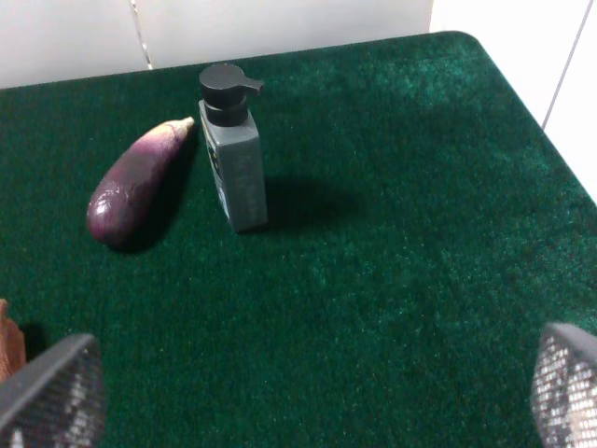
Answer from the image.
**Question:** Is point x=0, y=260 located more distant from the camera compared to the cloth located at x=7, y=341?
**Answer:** Yep

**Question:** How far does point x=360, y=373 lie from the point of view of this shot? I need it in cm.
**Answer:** 40.5

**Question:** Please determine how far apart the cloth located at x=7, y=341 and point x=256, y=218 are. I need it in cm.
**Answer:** 20.7

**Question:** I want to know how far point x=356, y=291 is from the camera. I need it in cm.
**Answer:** 45.1

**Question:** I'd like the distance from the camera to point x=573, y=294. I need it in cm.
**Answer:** 45.0

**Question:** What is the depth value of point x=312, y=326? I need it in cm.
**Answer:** 43.1

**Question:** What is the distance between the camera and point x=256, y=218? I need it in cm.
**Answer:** 48.9

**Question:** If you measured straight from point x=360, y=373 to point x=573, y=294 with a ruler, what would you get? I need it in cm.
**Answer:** 18.4

